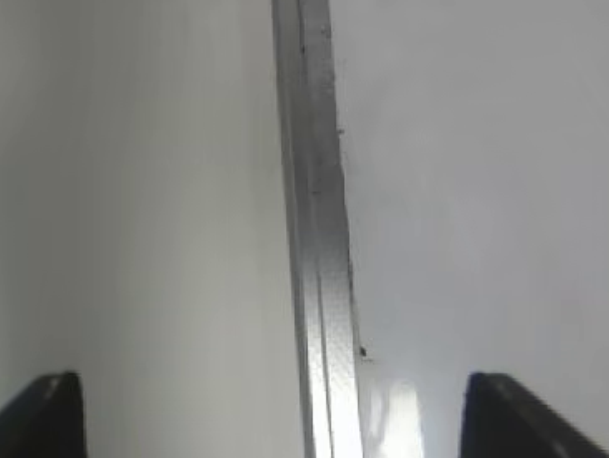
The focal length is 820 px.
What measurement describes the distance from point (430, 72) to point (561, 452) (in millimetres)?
219

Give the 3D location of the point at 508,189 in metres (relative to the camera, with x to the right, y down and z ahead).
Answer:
(0.072, -0.014, 0.298)

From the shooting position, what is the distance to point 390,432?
0.293m

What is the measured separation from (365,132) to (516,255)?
6.9 centimetres

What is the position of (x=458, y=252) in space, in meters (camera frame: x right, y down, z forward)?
(0.054, 0.008, 0.296)

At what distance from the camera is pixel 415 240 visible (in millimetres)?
296

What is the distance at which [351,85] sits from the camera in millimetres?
297

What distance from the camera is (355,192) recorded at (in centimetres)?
29.5

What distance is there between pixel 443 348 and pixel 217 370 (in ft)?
0.266

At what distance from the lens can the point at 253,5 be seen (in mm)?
300

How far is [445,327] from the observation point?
0.295 m

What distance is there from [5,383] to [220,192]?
0.343 ft

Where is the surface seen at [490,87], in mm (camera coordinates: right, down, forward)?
(66, -51, 298)

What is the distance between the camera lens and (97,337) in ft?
0.964

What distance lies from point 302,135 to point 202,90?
0.041 meters

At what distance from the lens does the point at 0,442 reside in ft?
0.306

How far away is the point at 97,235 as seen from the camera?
295 mm

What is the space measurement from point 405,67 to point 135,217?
4.40 inches
